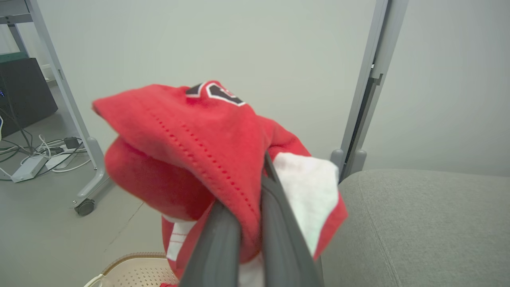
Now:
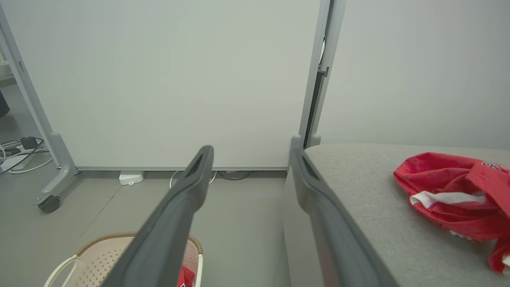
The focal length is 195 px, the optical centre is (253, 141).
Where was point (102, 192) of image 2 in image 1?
[133, 197]
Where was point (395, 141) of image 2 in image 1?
[456, 161]
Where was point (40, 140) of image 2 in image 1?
[81, 140]
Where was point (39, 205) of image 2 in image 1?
[75, 208]
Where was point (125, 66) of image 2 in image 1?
[157, 74]
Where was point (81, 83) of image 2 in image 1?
[115, 91]
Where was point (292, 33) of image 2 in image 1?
[340, 35]
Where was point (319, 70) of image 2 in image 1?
[371, 76]
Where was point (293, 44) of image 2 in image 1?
[340, 48]
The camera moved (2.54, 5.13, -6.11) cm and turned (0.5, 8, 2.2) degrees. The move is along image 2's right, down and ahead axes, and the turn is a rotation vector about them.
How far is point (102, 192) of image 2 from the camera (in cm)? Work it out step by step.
Same point in image 1: (133, 197)
Lens distortion: small
Corrected for the turn = (133, 197) rotated by (-0.5, -8, -2.2) degrees = (94, 210)
Parallax in y = 210 - 192 = 18 px
Pixels from centre = 210 - 141 = 69 px
Depth = (focal length * move down - pixels from centre * move ahead) / parallax = (195 * 5.13 - 69 * (-6.11)) / 18 = (1000.35 - (-421.59)) / 18 = 1421.94 / 18 = 79.0 cm
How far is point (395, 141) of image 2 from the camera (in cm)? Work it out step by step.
Same point in image 1: (456, 161)
Lens distortion: too large to triangulate
Depth by eye ~ 80.8 cm
